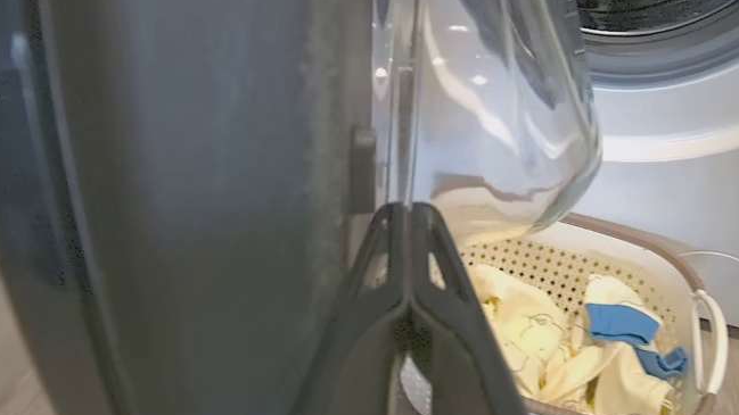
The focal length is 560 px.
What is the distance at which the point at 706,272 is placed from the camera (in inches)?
24.08

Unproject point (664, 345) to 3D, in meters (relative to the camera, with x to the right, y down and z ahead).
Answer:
(0.287, 0.134, 0.540)

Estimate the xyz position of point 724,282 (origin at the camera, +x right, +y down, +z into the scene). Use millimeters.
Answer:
(401, 87, 612)

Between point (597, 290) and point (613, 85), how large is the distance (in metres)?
0.21

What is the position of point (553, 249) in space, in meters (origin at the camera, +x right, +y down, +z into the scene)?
(0.213, 0.049, 0.640)

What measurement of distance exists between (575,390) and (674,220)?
20.6cm

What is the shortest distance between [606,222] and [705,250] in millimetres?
109

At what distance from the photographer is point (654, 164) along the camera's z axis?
21.12 inches

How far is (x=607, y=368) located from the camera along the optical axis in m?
0.54

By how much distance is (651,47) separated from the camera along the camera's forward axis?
0.48 m

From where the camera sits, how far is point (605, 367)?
0.54 metres

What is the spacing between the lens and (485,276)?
1.955 ft

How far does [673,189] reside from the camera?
1.804ft

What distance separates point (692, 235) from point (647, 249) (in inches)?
1.99

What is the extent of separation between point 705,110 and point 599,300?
8.49 inches

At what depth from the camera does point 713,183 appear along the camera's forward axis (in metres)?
0.53

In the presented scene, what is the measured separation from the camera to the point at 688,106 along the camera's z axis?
0.50m

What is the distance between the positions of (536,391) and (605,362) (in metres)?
0.07
